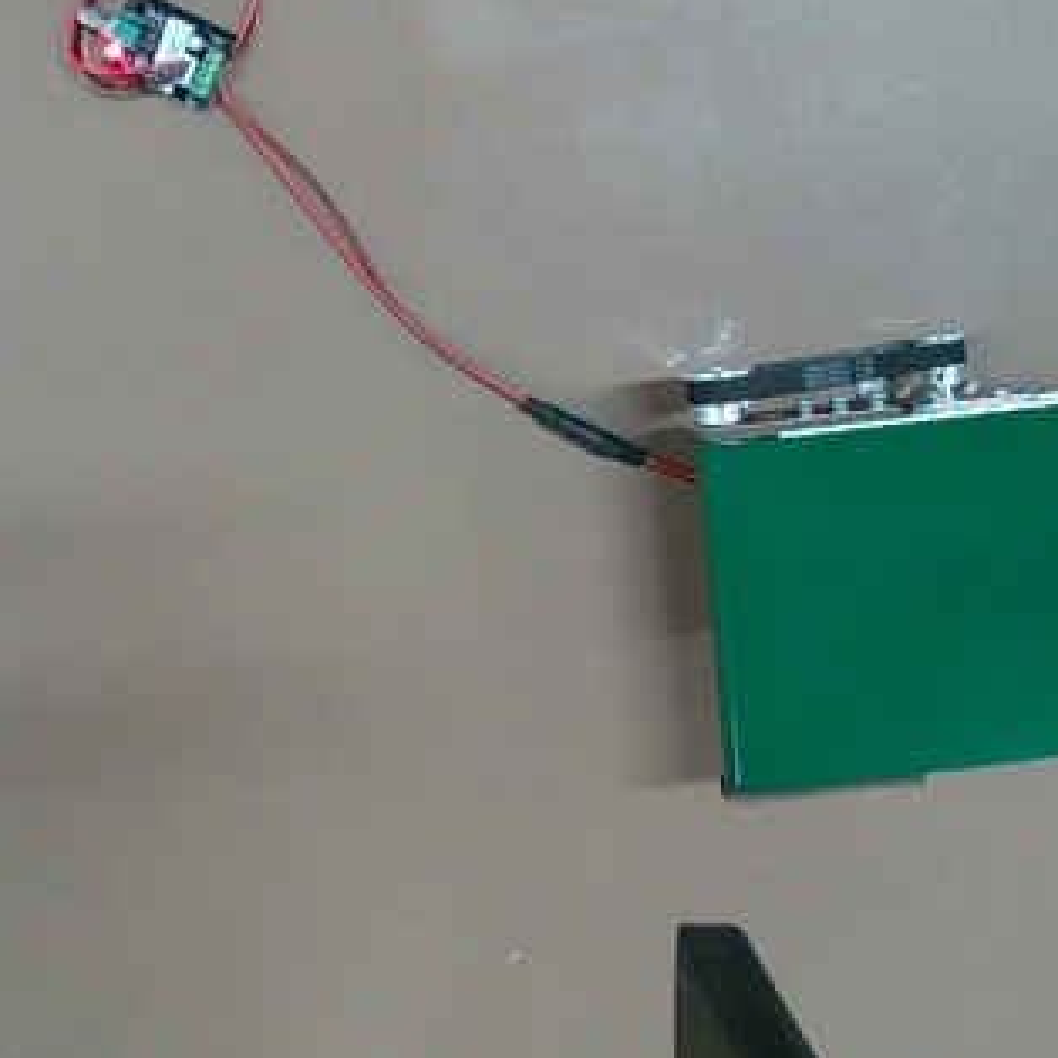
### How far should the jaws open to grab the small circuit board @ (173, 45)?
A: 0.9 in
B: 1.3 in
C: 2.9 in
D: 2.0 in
B: 1.3 in

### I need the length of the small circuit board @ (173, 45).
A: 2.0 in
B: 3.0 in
A: 2.0 in

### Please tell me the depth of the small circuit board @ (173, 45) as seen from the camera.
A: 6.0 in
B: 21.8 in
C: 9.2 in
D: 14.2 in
B: 21.8 in

